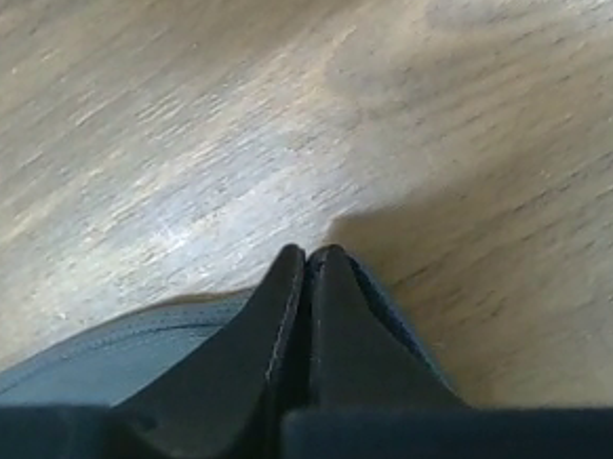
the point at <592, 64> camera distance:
141 mm
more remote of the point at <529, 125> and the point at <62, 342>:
the point at <62, 342>
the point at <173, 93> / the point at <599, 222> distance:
85 mm
